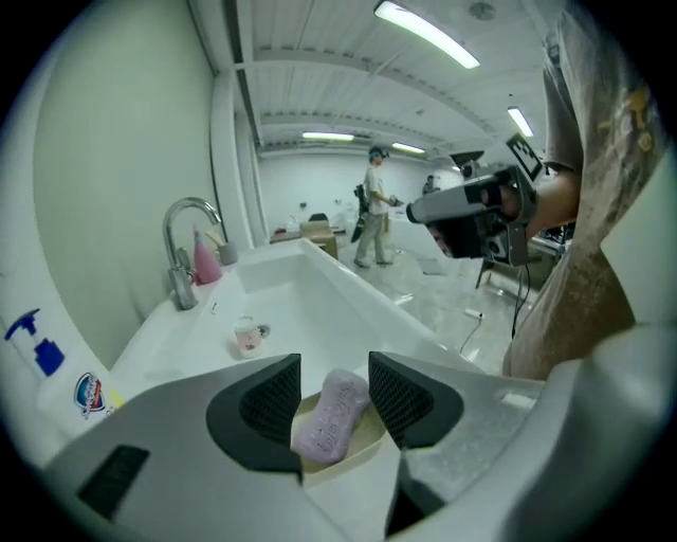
<question>Which sits in front relative to the camera, the point at <446, 242> or the point at <211, 299>?</question>
<answer>the point at <446, 242></answer>
<question>How far back from the lens is the point at <478, 302>? No need to be exact.</question>
<answer>about 151 cm</answer>
<question>What's the depth to the point at <432, 196>? No need to be exact.</question>
<answer>about 14 cm</answer>
<question>in the picture how much farther away the point at <323, 290> is than the point at <213, 356>
No need to be exact.</question>
<answer>about 22 cm</answer>
<question>What depth would a depth sensor at the camera report for the point at <418, 263>? No need to be exact.</question>
<answer>about 270 cm</answer>
